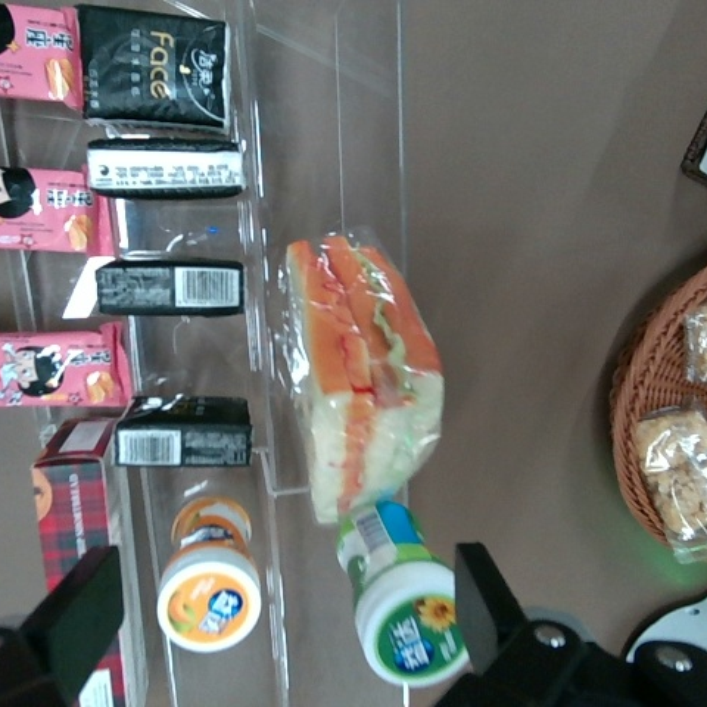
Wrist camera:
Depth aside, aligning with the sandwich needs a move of 2 centimetres to the right and 4 centimetres up.
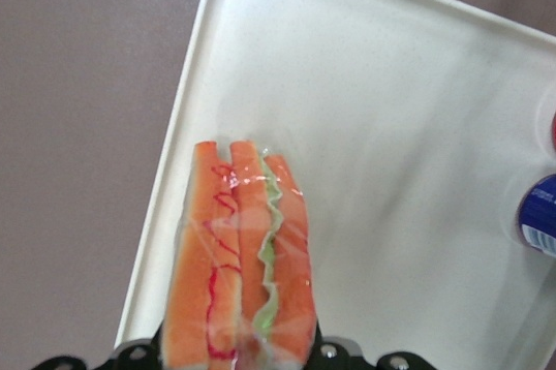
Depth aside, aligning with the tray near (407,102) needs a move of 8 centimetres to the right and 9 centimetres up.
